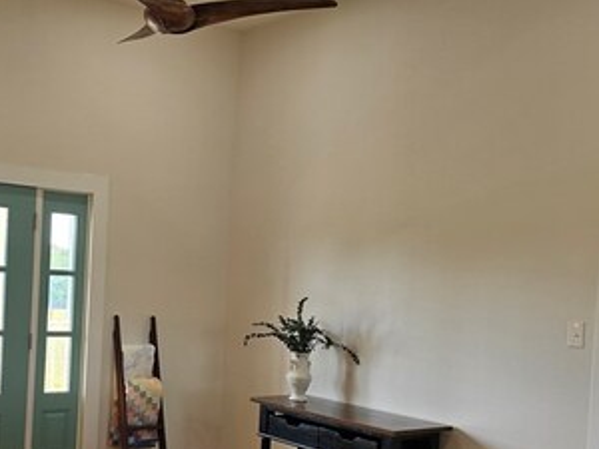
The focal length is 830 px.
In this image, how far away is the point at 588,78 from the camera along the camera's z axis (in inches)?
170

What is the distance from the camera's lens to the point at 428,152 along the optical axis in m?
4.97

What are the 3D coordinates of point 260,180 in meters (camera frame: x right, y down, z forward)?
(-0.28, -0.31, 5.99)

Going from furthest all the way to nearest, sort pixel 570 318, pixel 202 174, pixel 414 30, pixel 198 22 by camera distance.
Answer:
pixel 202 174 → pixel 414 30 → pixel 570 318 → pixel 198 22

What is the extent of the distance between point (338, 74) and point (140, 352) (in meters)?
2.23

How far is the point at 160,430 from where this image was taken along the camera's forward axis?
5501 millimetres

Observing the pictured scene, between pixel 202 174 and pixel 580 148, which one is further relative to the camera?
pixel 202 174

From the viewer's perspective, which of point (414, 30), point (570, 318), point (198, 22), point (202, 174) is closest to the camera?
point (198, 22)

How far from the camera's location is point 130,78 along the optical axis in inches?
223

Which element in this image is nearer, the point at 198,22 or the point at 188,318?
the point at 198,22

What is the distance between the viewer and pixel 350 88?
5.45 metres

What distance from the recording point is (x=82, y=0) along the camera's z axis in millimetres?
5438

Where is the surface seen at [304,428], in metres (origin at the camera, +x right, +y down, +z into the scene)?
(0.03, 1.20, 4.89)

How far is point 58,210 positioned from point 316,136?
5.75ft

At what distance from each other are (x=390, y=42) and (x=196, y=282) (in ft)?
6.80

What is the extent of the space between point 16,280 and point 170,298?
1.16 metres

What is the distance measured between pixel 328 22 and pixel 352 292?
1751 millimetres

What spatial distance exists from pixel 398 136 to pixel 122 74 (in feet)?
6.19

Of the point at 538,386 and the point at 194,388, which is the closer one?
the point at 538,386

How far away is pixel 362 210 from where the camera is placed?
5290 mm

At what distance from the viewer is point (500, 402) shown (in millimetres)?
4462

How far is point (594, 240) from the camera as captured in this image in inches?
165

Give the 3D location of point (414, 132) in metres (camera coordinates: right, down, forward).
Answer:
(0.64, -0.52, 5.06)
